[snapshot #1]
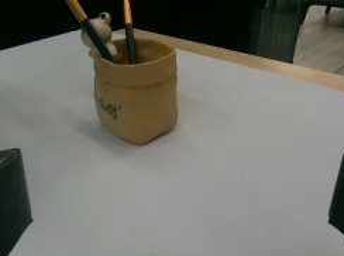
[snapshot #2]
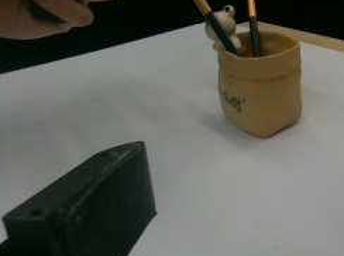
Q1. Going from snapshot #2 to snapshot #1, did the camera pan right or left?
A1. Right

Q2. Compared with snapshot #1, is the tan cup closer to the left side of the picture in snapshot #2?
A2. No

